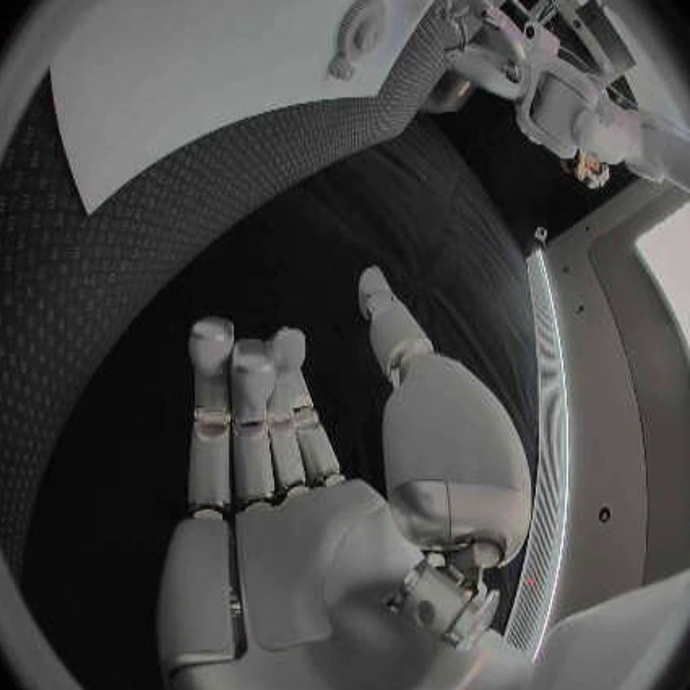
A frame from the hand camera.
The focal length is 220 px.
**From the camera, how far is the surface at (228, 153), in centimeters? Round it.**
14 cm.

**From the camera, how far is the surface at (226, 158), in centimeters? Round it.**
15 cm.

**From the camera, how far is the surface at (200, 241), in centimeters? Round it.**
19 cm.

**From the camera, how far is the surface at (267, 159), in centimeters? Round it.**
20 cm.

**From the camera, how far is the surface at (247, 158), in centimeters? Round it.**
17 cm.

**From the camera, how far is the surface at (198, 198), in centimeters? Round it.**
15 cm.

